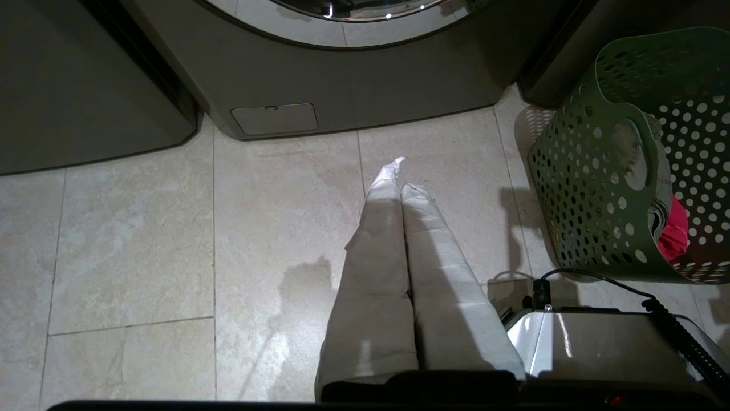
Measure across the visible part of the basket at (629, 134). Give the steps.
Real size ≈ 40.7 cm
Edges: (629, 37), (629, 279)
Apparent size = 279 − 37 = 242 px
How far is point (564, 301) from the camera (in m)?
0.81
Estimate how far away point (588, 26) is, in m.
0.68
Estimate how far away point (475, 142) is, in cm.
92.1
